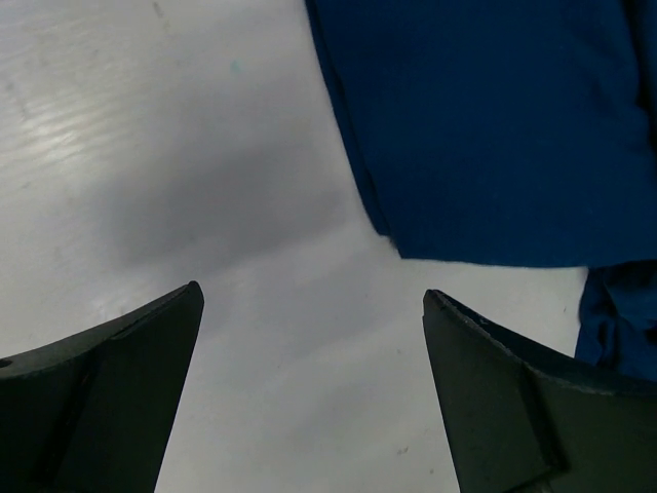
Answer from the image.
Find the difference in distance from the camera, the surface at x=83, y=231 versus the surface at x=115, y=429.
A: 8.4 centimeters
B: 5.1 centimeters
A
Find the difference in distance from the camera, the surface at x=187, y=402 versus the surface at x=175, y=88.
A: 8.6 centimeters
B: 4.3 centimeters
B
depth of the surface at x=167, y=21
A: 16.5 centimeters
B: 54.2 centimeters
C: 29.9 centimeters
A
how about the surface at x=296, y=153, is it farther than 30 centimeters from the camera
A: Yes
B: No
B
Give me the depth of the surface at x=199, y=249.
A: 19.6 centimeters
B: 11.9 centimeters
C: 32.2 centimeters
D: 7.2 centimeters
A
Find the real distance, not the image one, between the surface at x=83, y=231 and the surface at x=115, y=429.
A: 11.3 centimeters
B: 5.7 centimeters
A
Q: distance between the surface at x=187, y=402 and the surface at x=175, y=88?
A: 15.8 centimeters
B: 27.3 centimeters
A
